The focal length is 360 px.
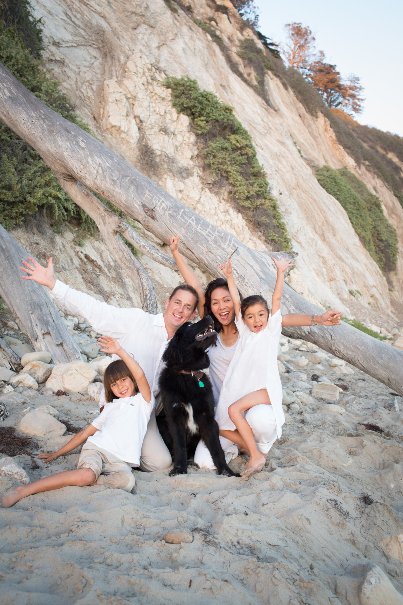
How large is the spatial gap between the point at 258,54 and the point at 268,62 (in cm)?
81

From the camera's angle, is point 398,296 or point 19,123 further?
point 398,296

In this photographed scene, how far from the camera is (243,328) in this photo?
9.62ft

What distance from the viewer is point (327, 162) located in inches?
729

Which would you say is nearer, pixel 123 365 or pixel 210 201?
pixel 123 365

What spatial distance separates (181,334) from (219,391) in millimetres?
805

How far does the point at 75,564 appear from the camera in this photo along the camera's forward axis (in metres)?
1.43

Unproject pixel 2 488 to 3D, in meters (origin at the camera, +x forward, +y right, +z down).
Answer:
(2.05, -1.13, 1.06)

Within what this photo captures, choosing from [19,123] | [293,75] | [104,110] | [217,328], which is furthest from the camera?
[293,75]

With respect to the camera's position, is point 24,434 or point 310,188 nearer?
point 24,434

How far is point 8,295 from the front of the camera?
450 centimetres

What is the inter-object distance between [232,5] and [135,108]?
10888mm

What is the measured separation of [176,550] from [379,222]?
1882 cm

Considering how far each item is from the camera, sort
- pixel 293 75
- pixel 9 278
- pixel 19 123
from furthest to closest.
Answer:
pixel 293 75
pixel 9 278
pixel 19 123

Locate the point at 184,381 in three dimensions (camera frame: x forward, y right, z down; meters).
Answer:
(2.76, -0.13, 0.61)

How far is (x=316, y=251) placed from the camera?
1224cm

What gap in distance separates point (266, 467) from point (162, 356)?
1.15 meters

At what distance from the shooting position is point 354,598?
4.96ft

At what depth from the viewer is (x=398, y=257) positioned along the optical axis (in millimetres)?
17922

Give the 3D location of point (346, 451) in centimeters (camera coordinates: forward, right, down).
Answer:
(303, 122, 126)

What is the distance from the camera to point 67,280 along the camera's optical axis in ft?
21.4

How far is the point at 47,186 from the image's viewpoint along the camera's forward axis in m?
6.42

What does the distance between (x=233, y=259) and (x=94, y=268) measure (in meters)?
4.65
